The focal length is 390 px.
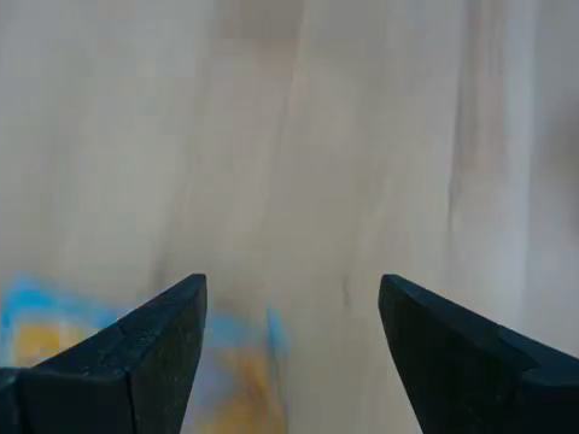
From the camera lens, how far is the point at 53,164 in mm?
176

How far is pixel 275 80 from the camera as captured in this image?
0.211 metres

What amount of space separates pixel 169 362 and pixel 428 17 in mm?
249

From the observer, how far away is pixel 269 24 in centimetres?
21.6

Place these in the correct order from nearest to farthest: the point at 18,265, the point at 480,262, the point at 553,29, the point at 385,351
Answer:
the point at 18,265 → the point at 385,351 → the point at 480,262 → the point at 553,29

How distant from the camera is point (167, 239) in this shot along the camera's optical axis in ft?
0.600

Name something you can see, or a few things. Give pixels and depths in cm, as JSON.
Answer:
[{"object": "blue-edged yellow noodle packet", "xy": [41, 332], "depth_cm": 16.2}]

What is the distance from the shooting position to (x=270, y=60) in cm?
21.3

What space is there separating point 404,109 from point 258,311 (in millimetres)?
139

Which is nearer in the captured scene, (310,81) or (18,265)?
(18,265)

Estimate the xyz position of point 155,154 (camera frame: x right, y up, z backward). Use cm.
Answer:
(-6.7, 3.1, -18.9)

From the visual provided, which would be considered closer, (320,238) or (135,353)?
(135,353)

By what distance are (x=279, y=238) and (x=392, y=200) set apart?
0.216 ft

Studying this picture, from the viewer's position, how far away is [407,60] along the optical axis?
0.765 ft

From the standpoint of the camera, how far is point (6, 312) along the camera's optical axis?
160mm

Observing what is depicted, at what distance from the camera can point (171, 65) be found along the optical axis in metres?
0.199

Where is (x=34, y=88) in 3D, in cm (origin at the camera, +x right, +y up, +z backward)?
(-12.5, 6.3, -18.0)

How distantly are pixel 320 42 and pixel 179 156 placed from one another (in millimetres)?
103
